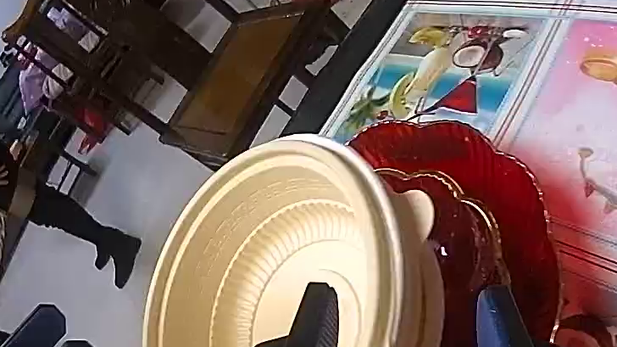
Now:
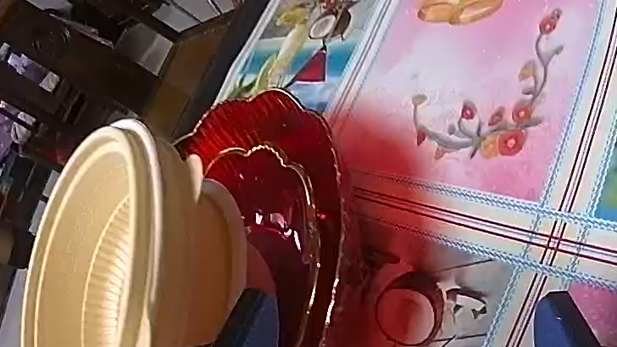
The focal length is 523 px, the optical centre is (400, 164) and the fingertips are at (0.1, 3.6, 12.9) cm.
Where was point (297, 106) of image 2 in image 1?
[485, 143]
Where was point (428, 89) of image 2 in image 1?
[595, 144]
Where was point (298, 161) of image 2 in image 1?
[476, 196]
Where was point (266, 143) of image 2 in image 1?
[436, 172]
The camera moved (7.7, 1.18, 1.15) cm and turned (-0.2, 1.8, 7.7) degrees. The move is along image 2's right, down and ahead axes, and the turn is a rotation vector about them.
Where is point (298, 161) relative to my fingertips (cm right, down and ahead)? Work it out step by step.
Same point in image 1: (476, 196)
Lens distortion: small
Corrected for the turn = (476, 196) rotated by (0.2, -1.8, -7.7) degrees = (463, 185)
Shift in x = 463 - 298 = 165 px
Pixels from centre = 463 - 400 = 63 px
Depth = (focal length × move right - pixels from centre × move ahead) / shift = (523 × 7.7 - 63 × 1.15) / 165 = (4027.1 - 72.45) / 165 = 3954.65 / 165 = 24.0 cm
Right of the camera = (x - centre x) × depth / focal length = (298 - 400) × 24.0 / 523 = -4.7 cm
Down from the camera = (y - centre y) × depth / focal length = (161 - 164) × 24.0 / 523 = -0.1 cm
From the fingertips = (right, down, depth) - fingertips = (-4.7, -0.1, 24.0) - (0.1, 3.6, 12.9) = (-4.8, -3.7, 11.1) cm
Is that point where the fingertips would close? no
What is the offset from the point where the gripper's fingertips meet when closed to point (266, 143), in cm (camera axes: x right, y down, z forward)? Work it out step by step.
Same point in image 1: (436, 172)
Lens distortion: small
Corrected for the turn = (436, 172) rotated by (0.2, -1.8, -7.7) degrees = (420, 166)
Shift in x = 420 - 266 = 154 px
Pixels from centre = 420 - 400 = 20 px
Depth = (focal length × move right - pixels from centre × move ahead) / shift = (523 × 7.7 - 20 × 1.15) / 154 = (4027.1 - 23) / 154 = 4004.1 / 154 = 26.0 cm
Right of the camera = (x - centre x) × depth / focal length = (266 - 400) × 26.0 / 523 = -6.7 cm
Down from the camera = (y - centre y) × depth / focal length = (143 - 164) × 26.0 / 523 = -1.0 cm
From the fingertips = (right, down, depth) - fingertips = (-6.7, -1.0, 26.0) - (0.1, 3.6, 12.9) = (-6.8, -4.6, 13.1) cm
Is that point where the fingertips would close? no
